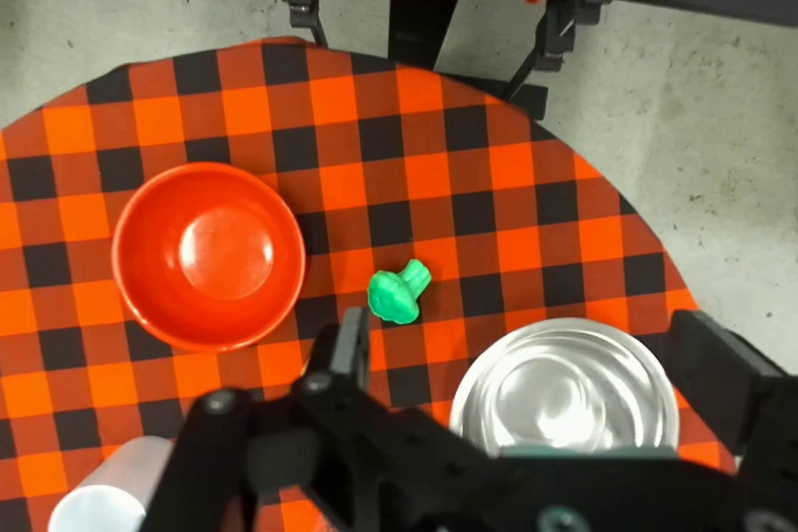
breadth of the red bowl at [151, 254] (cm) ... 16.0
depth at the steel bowl at [487, 377] (cm) ... 47.6
the red bowl at [151, 254] ↔ the steel bowl at [487, 377] distance (cm) ... 31.8
the red bowl at [151, 254] depth (from camera) (cm) ... 48.4
